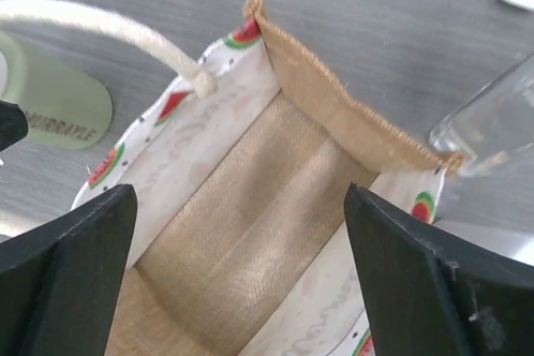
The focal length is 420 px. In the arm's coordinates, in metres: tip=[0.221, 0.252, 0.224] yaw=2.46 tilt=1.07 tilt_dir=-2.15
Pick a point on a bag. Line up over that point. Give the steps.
Bag: at (240, 303)
Going straight down, the gripper lands at: (290, 211)
Offset right in the picture ~ -0.043 m
Offset up in the picture ~ -0.074 m
Picture right, in the arm's axes = (cos(yaw), sin(yaw)) = (cos(2.46), sin(2.46)) = (-0.777, 0.630)
Picture up, in the arm's axes = (-sin(yaw), cos(yaw)) = (-0.630, -0.777)
Move = offset right * picture right + offset up * picture up = -0.043 * (-0.777, 0.630) + (-0.074) * (-0.630, -0.777) = (0.080, 0.030) m
Target = tip + move = (0.221, 0.252) + (0.080, 0.030) = (0.301, 0.282) m
Distance to move = sqrt(0.080**2 + 0.030**2) = 0.085 m
Lined up already (within 0.02 m)? 0.085 >= 0.02, so no
